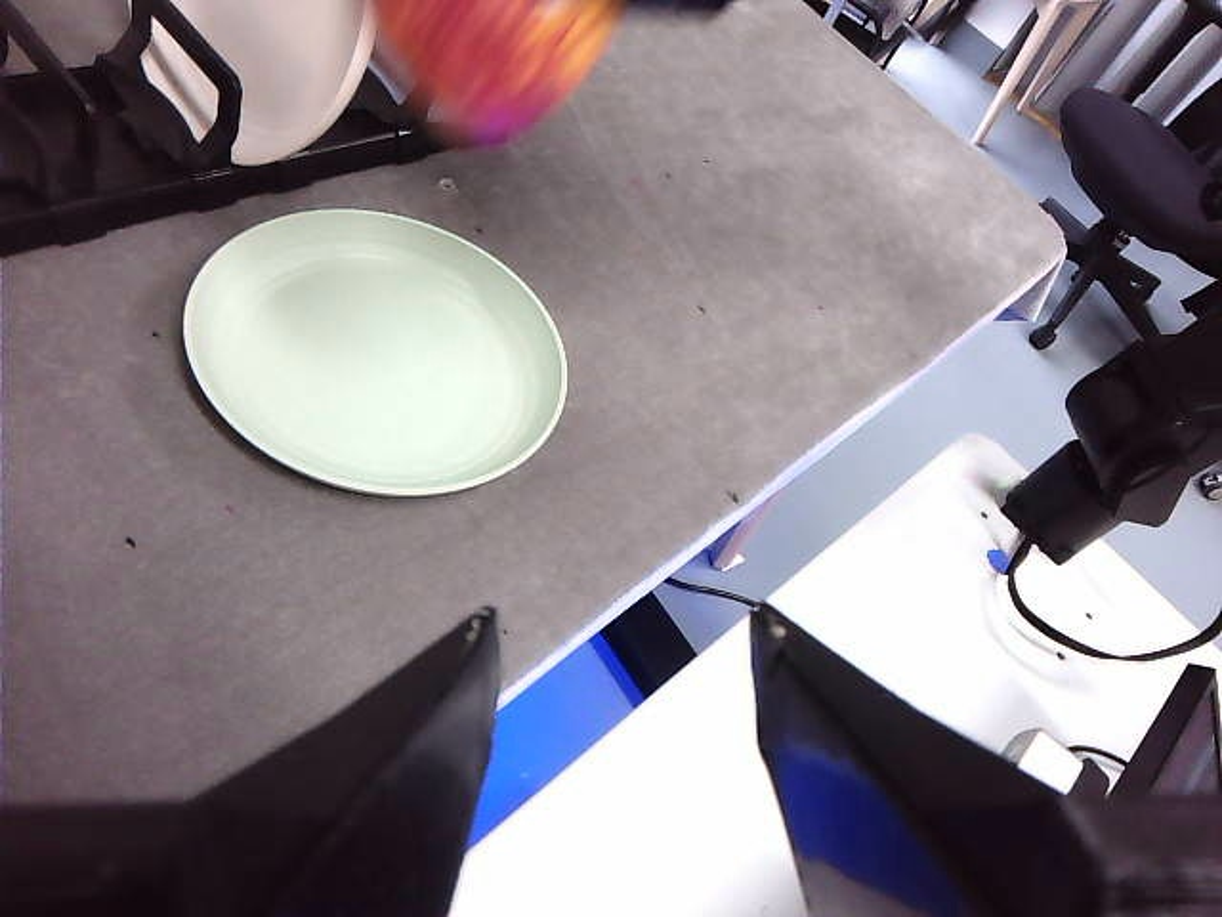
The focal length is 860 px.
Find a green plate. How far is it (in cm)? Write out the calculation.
Position in the image: (363, 342)
Edge pixels: (185, 305), (563, 400)
Span in the image = sqrt((563 - 185)**2 + (400 - 305)**2) = 390 px
True span ~ 19.9 cm
Depth = focal length * true span / span in the image = 860 * 19.9 / 390 = 43.9 cm
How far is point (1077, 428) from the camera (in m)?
0.558
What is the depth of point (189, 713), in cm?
35.3
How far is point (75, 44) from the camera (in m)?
0.543
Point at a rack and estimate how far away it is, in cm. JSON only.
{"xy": [100, 153], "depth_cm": 48.3}
